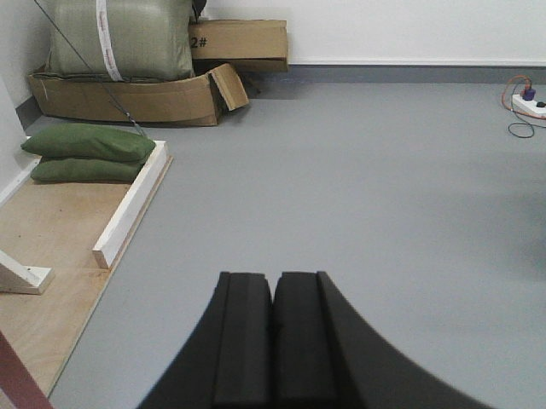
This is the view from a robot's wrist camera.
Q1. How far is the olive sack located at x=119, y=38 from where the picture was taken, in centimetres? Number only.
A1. 187.4

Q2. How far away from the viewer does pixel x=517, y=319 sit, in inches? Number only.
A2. 46.1

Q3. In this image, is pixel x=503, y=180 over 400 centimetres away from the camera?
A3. No.

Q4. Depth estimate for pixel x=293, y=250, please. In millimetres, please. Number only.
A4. 1410

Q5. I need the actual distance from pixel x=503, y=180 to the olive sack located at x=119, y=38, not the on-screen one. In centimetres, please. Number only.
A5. 172.9

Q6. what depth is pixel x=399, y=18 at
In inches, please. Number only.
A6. 89.9

